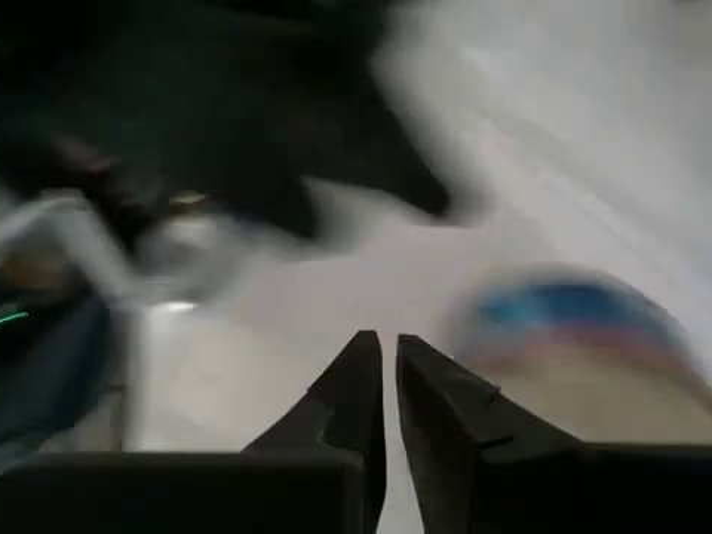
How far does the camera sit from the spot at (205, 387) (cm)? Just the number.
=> 33.1
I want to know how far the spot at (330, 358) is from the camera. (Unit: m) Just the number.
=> 0.277
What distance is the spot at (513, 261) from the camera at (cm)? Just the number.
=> 24.0
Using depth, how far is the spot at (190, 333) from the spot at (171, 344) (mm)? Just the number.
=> 24
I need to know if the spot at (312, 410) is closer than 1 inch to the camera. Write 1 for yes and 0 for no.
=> 0
